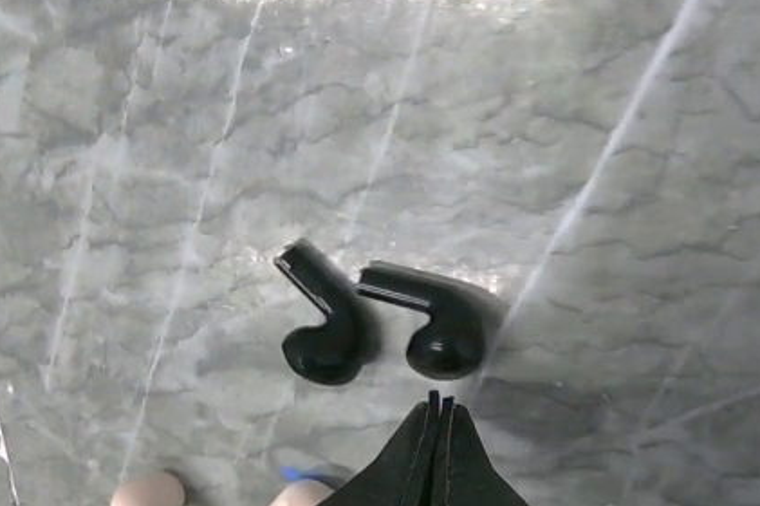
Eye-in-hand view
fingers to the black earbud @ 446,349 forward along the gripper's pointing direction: 0.009 m
